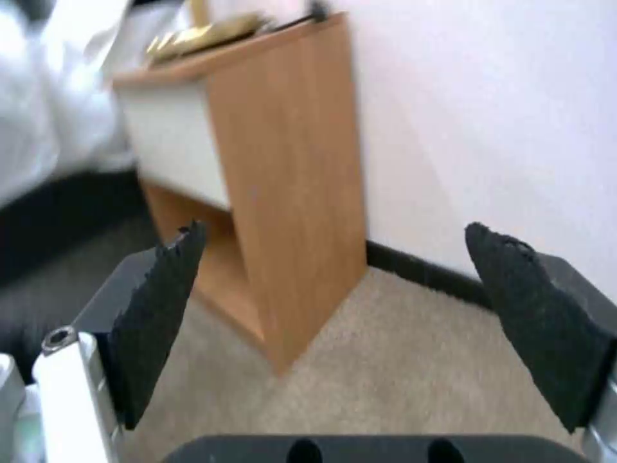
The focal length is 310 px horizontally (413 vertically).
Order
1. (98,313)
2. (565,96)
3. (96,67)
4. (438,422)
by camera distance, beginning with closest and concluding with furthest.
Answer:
(98,313)
(565,96)
(438,422)
(96,67)

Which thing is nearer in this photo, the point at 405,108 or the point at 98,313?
the point at 98,313

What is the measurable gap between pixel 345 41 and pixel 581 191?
0.427 meters

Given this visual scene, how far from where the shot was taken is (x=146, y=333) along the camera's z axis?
85 mm

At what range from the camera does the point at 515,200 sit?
1.696 feet

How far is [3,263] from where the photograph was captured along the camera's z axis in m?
0.655

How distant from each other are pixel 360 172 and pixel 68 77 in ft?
2.130

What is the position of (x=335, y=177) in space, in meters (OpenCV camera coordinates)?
(0.053, -0.087, 0.650)

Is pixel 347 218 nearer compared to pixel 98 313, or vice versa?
pixel 98 313

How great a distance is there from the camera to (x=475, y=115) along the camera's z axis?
50.7cm

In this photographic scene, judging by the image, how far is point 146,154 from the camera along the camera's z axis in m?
0.656

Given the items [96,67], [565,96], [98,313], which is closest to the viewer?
[98,313]

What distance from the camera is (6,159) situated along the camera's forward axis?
0.569 m

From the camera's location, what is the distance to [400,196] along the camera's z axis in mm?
673

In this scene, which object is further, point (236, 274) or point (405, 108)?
point (236, 274)

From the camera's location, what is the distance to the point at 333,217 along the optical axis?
66.5 cm

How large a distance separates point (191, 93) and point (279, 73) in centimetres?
14.1

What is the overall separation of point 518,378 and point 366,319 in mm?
278

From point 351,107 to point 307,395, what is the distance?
435 mm

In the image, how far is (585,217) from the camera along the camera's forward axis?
1.511 ft

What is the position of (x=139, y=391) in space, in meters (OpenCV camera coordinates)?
(-0.045, 0.031, 0.082)

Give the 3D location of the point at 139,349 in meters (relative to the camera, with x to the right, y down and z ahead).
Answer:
(-0.045, 0.023, 0.083)

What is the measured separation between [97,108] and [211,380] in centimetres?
52.8
